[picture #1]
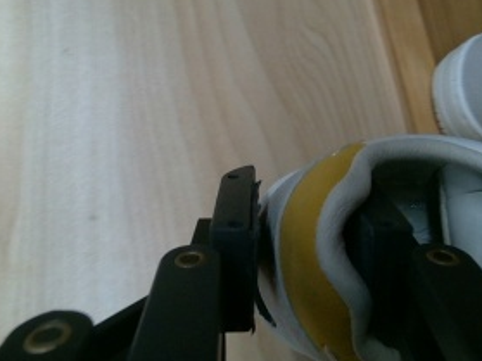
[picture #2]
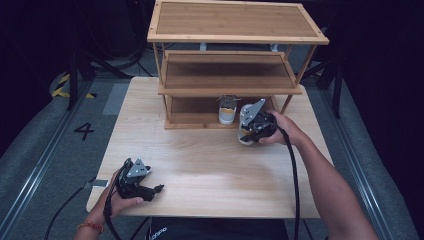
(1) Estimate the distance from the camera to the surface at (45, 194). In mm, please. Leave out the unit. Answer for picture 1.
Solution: 174
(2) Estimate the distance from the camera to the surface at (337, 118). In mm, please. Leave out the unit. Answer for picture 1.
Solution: 192
